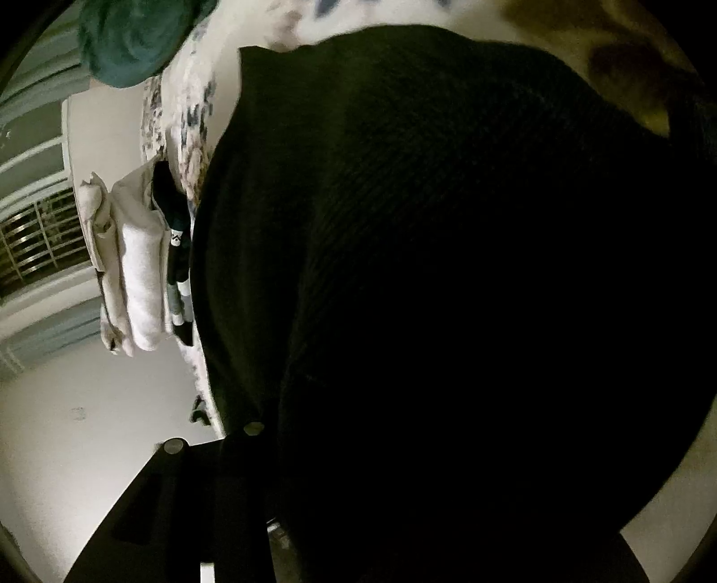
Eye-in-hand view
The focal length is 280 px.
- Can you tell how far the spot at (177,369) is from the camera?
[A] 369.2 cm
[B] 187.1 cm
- [B]
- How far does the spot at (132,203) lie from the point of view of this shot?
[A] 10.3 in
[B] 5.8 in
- [A]
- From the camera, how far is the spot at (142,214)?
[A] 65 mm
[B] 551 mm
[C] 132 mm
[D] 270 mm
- [D]
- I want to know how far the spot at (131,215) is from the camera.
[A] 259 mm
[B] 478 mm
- [A]
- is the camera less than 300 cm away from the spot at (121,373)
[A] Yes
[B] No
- [A]
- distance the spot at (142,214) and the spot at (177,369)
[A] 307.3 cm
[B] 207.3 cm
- [B]
